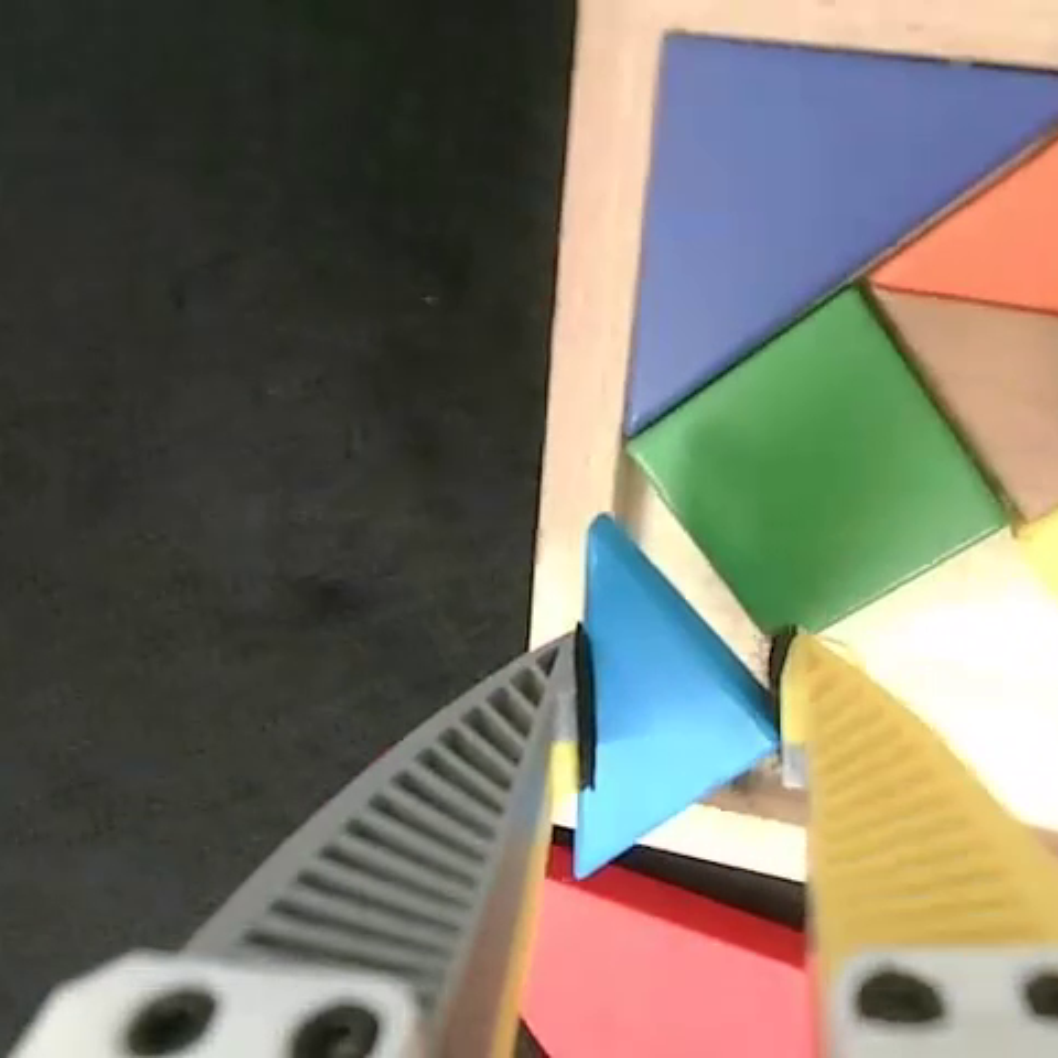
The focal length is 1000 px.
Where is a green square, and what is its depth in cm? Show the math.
Pixel: (818, 463)
Edge pixels: (705, 556), (934, 402)
Apparent span = sqrt((934 - 705)^2 + (556 - 402)^2) = 276 px
Actual span: about 3.5 cm
Distance = focal length * actual span / apparent span = 1000 * 3.5 / 276 = 12.7 cm
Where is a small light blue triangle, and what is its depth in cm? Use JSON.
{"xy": [653, 706], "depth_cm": 12.0}
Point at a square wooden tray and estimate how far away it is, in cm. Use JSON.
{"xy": [587, 265], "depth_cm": 12.8}
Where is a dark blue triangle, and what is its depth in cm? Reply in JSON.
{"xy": [796, 179], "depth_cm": 11.9}
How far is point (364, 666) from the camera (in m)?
0.169
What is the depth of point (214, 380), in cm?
15.5
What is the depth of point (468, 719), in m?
0.109
